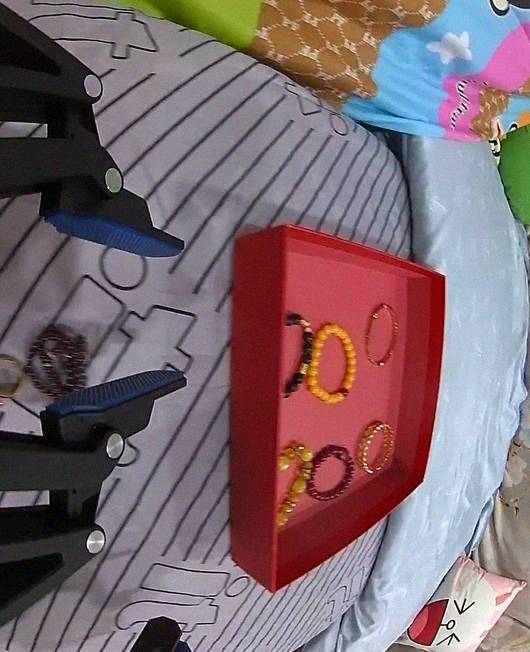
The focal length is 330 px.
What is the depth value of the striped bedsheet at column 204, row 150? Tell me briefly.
I'd estimate 18.4 cm.
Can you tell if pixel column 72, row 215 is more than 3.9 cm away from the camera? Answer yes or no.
yes
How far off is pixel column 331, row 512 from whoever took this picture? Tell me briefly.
About 27.9 cm from the camera.
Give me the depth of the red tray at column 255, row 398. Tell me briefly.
Estimated at 18.4 cm.
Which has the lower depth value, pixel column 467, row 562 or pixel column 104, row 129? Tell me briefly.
Pixel column 104, row 129 is closer.
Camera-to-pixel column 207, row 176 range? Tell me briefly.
Roughly 18.8 cm from the viewpoint.
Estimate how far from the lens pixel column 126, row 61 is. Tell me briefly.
Pixel column 126, row 61 sits about 14.0 cm away.
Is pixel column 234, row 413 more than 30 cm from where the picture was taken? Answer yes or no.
no
